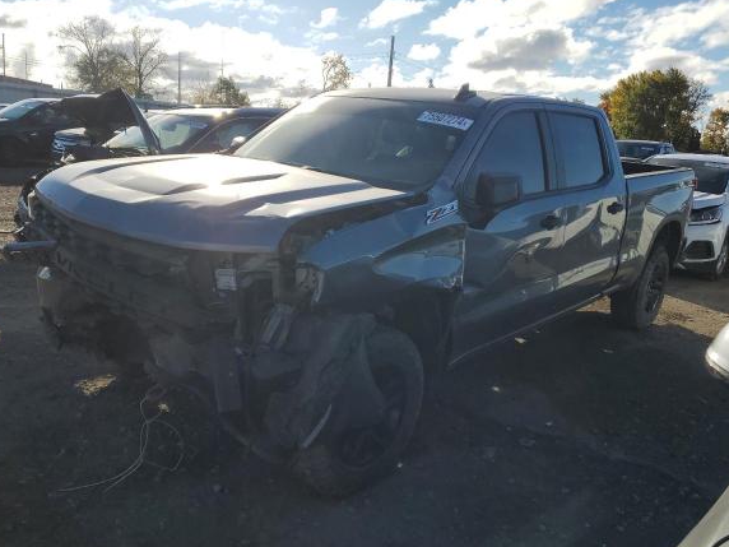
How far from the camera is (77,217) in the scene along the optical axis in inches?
118

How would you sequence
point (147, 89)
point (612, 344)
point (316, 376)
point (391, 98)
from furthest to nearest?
point (147, 89) → point (612, 344) → point (391, 98) → point (316, 376)

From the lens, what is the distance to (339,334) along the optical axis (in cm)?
270

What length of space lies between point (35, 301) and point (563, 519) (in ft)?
14.7

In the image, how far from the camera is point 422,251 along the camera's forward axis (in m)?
3.10

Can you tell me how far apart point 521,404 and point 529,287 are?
31.5 inches

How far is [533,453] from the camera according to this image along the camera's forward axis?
12.1ft

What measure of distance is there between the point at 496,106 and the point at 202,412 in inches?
95.5

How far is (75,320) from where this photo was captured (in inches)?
133

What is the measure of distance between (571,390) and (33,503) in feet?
11.2

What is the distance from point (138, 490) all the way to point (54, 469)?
460mm

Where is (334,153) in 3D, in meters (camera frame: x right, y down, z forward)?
(-0.18, -0.70, 3.86)

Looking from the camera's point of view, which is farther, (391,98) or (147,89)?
(147,89)

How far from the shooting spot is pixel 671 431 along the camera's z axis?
4.14 meters

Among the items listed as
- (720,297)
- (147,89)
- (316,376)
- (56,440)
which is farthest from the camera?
(147,89)

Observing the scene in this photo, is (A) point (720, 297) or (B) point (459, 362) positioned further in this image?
(A) point (720, 297)

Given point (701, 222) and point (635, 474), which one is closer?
point (635, 474)

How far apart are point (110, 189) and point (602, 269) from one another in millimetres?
3531

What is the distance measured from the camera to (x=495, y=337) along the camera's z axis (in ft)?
13.1

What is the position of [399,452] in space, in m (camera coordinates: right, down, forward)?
(0.17, 0.88, 3.24)

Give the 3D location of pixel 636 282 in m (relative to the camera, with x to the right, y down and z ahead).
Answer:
(2.43, 0.08, 5.91)

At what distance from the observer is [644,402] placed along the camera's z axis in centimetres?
456

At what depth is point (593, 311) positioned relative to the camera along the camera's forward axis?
6759 mm
